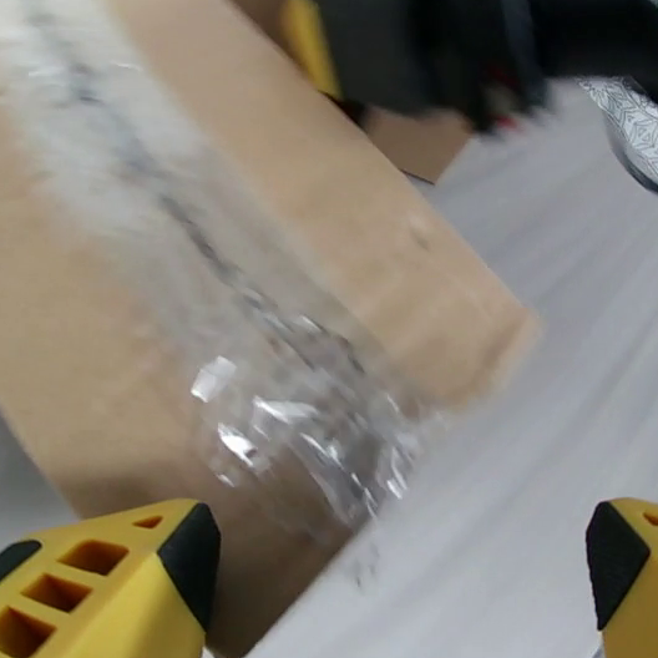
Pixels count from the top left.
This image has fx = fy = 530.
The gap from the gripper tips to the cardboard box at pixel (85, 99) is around 14.0 cm.
